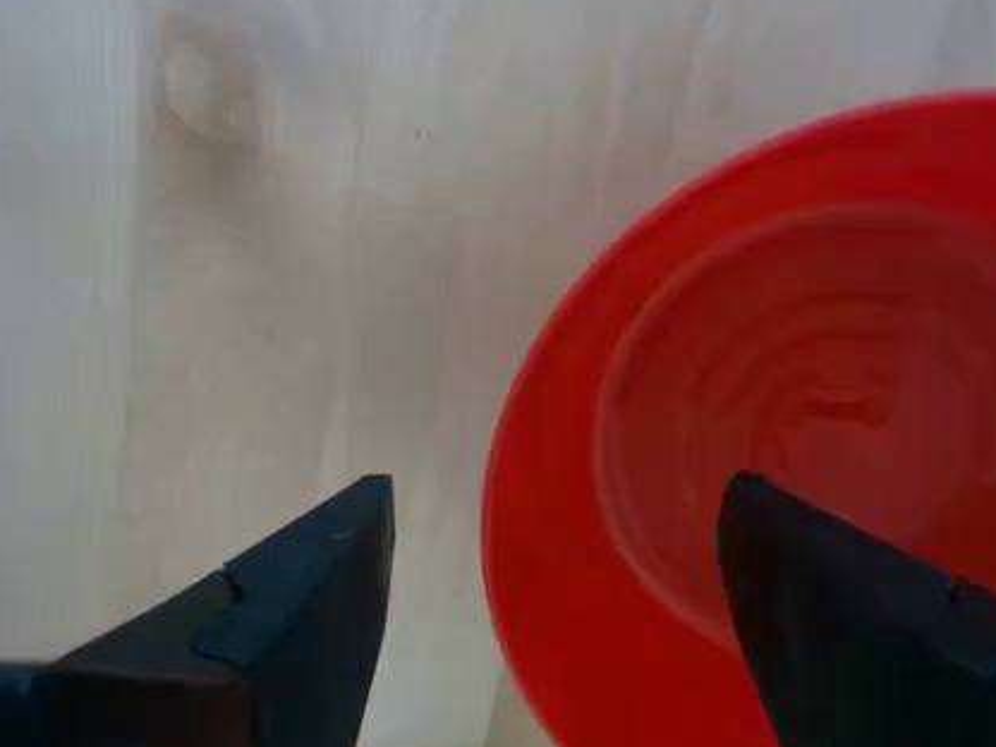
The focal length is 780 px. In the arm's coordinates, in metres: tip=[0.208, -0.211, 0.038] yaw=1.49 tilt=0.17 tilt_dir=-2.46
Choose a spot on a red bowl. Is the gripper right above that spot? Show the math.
Red bowl: at (891, 324)
Where the gripper would land: (539, 416)
Offset right in the image ≈ 0.064 m
Offset up in the image ≈ 0.020 m
Image right, in the arm's axes = (cos(yaw), sin(yaw)) = (cos(1.49), sin(1.49)) = (0.081, 0.997)
Image up, in the arm's axes = (-sin(yaw), cos(yaw)) = (-0.997, 0.081)
Move = offset right × image right + offset up × image up = 0.064 × (0.081, 0.997) + 0.020 × (-0.997, 0.081) = (-0.015, 0.065) m
New position = tip + move = (0.208, -0.211) + (-0.015, 0.065) = (0.193, -0.146) m
Distance to move = √((-0.015)² + 0.065²) = 0.067 m
Lined up (within 0.02 m)? 0.067 ≥ 0.02, so no
